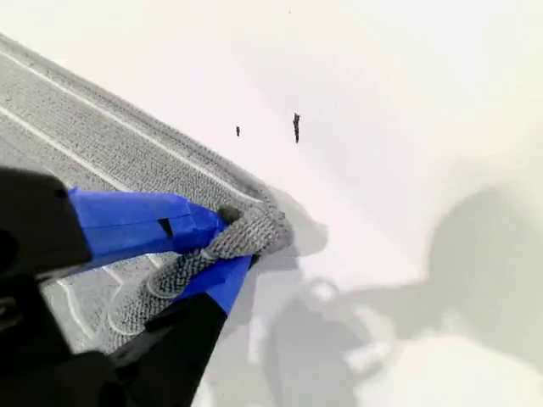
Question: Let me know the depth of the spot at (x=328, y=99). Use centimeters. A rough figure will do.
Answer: Roughly 13 centimeters from the viewpoint.

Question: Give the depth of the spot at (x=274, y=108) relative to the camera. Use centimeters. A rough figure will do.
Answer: Around 14 centimeters.

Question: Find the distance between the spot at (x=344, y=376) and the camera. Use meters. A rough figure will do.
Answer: It's about 0.15 meters away.

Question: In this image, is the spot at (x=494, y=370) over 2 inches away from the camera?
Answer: yes

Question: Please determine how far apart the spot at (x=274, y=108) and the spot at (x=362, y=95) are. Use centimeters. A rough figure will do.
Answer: Just about 3 centimeters.

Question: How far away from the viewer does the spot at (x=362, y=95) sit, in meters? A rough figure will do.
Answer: Roughly 0.12 meters from the viewpoint.

